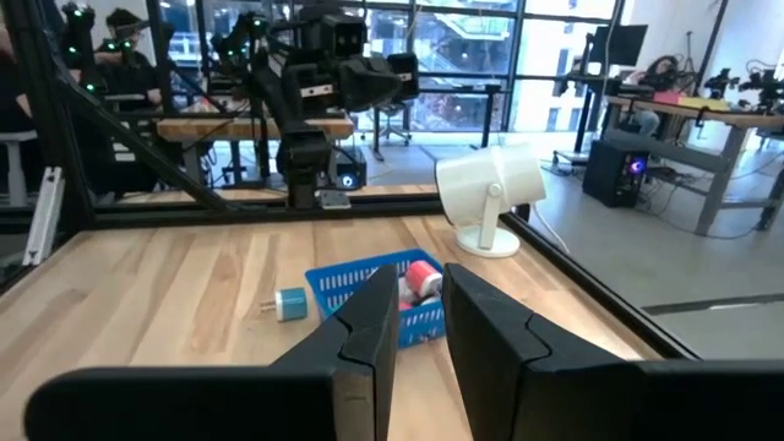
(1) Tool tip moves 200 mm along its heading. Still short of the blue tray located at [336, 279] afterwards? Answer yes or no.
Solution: Yes.
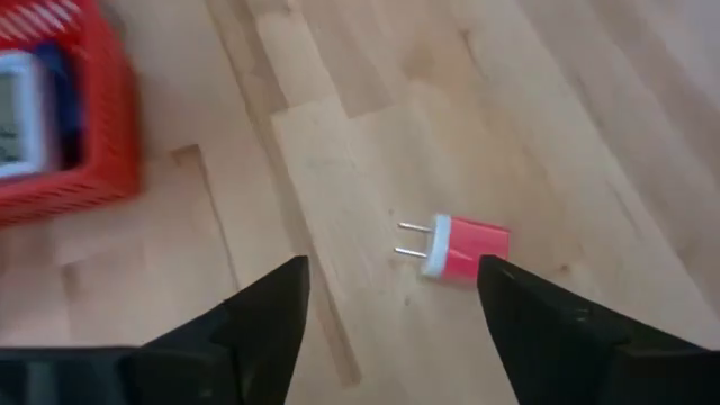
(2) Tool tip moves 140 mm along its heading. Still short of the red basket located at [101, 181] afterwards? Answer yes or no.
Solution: No.
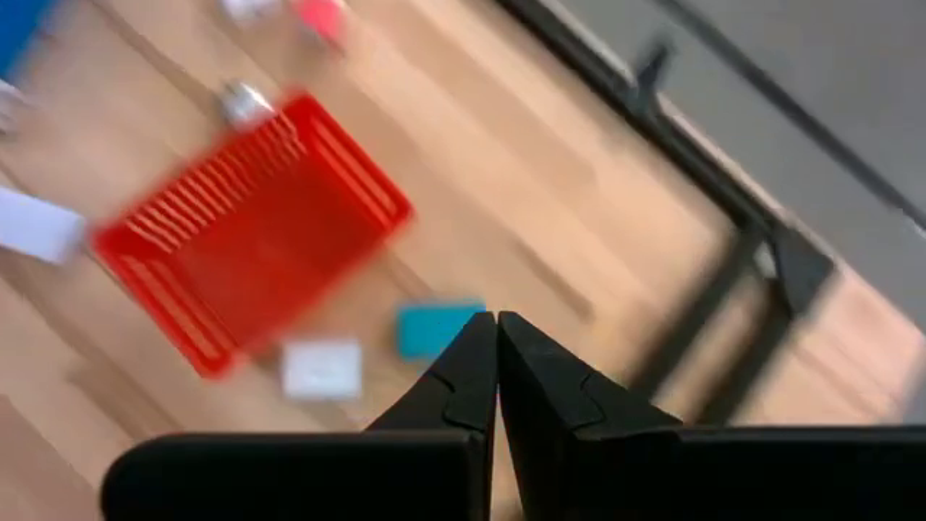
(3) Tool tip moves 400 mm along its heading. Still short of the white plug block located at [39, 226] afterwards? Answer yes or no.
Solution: No.
